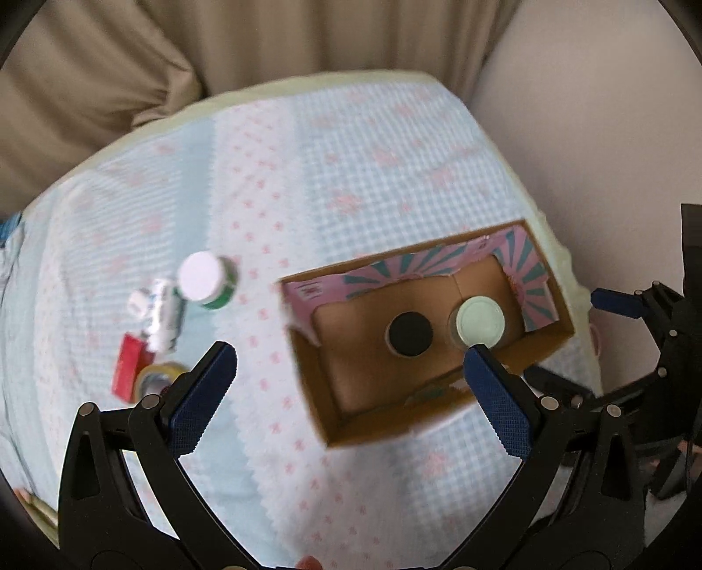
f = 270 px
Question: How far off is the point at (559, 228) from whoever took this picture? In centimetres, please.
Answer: roughly 54.2 centimetres

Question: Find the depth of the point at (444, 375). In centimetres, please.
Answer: roughly 31.7 centimetres

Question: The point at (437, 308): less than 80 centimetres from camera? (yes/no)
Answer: yes

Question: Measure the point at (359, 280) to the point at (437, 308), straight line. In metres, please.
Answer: roughly 0.120 metres

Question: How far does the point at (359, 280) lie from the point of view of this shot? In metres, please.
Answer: roughly 0.308 metres

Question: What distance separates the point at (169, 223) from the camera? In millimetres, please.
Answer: roughly 397 millimetres

